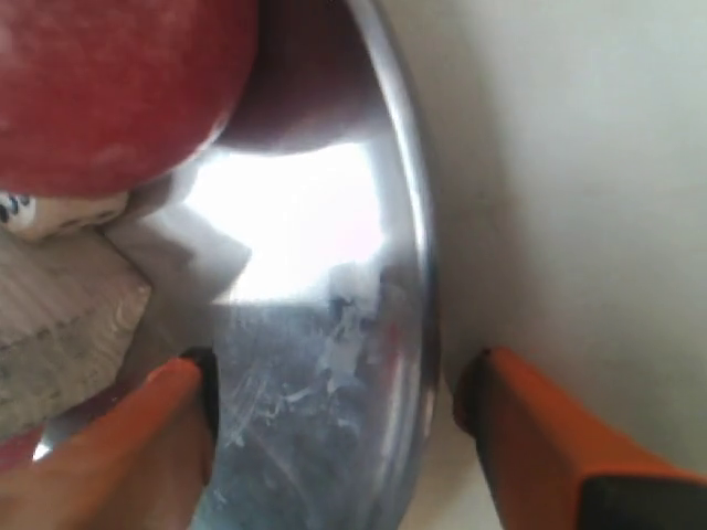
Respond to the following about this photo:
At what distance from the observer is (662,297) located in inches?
4.36

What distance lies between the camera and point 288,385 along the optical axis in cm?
15.6

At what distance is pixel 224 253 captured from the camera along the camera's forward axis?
0.159 m

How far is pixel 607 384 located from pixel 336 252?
0.068 metres

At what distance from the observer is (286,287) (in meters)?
0.149

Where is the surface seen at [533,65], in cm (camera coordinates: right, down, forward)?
(3.7, -3.7, 11.3)

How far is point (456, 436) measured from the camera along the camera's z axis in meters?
0.140

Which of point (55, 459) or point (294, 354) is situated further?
point (294, 354)

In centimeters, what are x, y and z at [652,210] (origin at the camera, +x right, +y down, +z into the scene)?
(5.9, -0.7, 10.9)

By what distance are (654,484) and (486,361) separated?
0.044 m

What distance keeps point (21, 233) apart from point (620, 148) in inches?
6.26

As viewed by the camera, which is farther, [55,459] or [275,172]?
[275,172]

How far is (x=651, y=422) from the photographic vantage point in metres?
0.117

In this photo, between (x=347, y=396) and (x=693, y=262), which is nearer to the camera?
(x=693, y=262)

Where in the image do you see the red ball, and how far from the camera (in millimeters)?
(112, 77), 93 millimeters

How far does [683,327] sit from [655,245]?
0.057 ft

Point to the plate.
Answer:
(299,432)

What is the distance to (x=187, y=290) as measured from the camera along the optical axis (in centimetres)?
17.2

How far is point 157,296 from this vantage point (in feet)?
0.593
